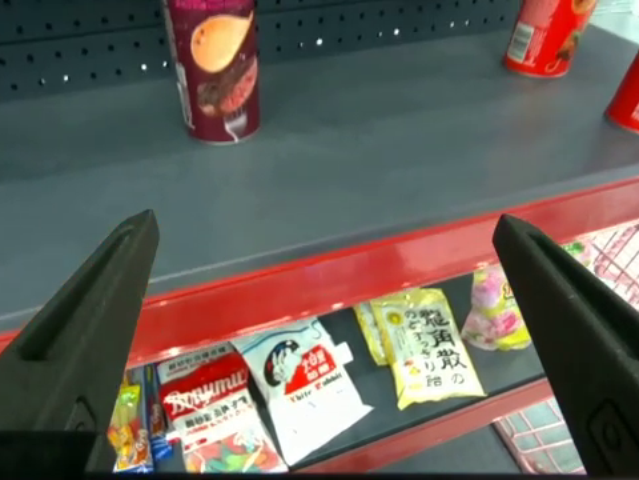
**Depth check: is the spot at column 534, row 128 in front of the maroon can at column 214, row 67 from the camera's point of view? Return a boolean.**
False

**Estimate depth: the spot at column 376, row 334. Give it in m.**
It's 0.711 meters away.

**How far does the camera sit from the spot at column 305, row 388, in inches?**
Close to 24.4 inches.

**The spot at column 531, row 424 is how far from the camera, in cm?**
106.1 centimeters.

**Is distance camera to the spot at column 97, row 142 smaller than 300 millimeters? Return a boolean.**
False

